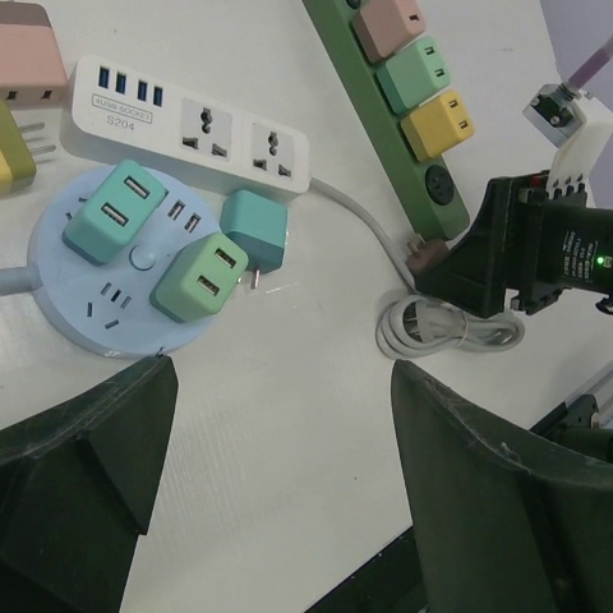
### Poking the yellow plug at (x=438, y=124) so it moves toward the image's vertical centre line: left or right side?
right

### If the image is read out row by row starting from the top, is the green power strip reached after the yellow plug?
yes

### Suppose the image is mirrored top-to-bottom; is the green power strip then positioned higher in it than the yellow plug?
yes

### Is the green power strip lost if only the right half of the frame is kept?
no

